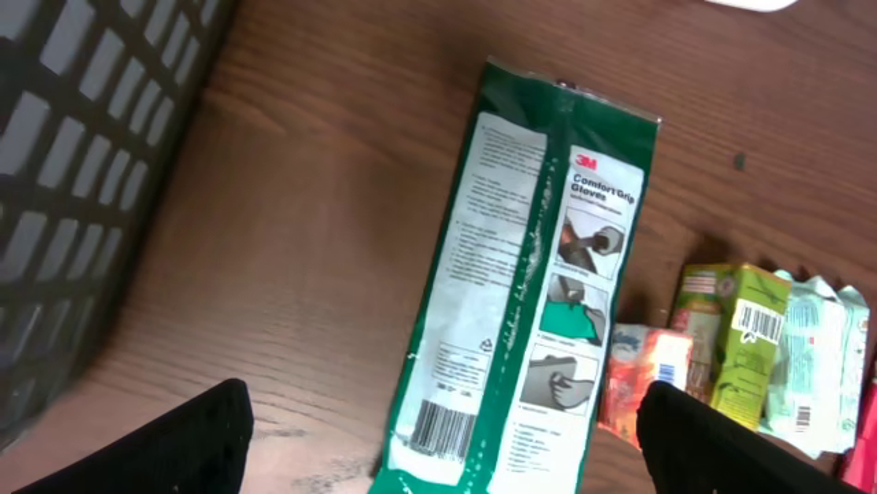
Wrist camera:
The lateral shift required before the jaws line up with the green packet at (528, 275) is 5.8 centimetres right.
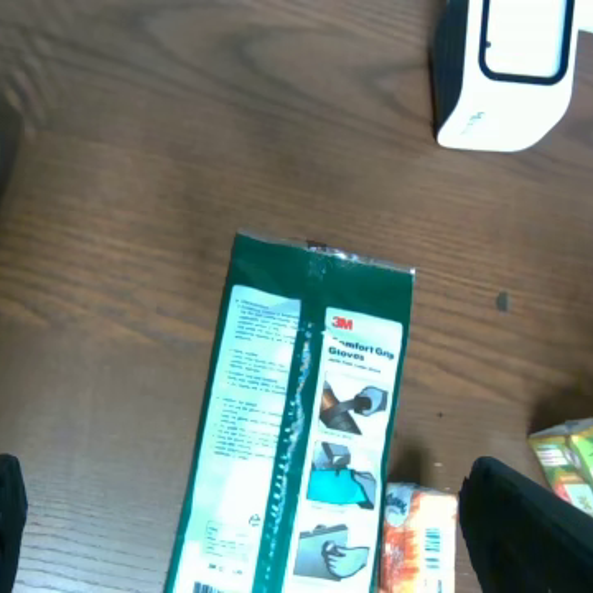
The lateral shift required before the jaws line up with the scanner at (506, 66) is 19.5 centimetres right.
